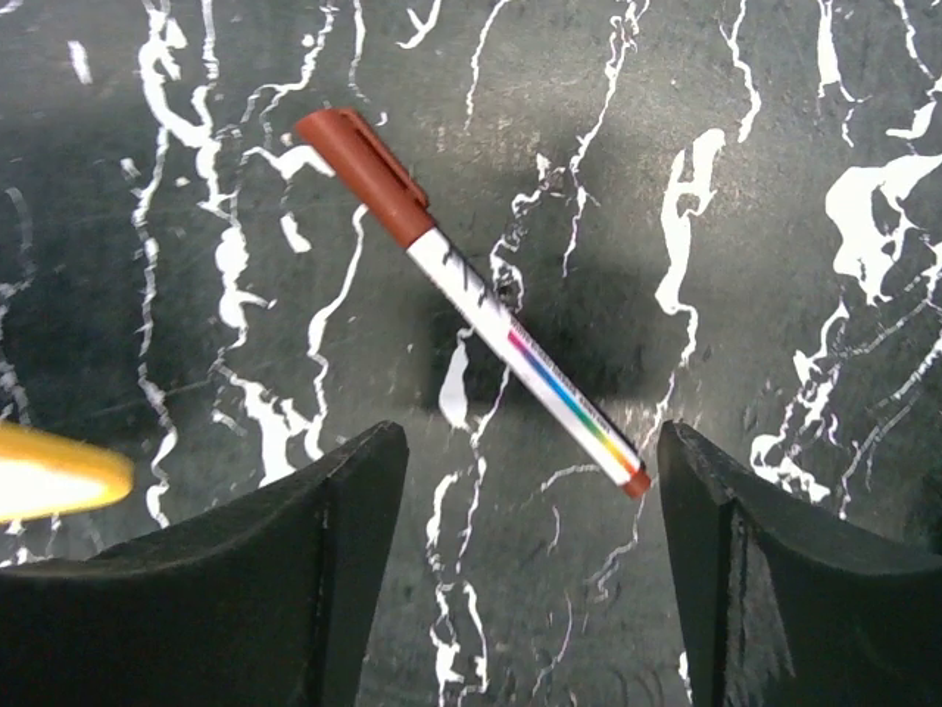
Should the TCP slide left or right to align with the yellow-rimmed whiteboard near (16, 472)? left
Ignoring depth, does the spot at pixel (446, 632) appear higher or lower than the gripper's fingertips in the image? lower
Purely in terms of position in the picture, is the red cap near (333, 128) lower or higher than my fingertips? higher
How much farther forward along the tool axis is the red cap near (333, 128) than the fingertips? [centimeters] about 7.0 centimetres
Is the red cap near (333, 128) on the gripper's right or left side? left
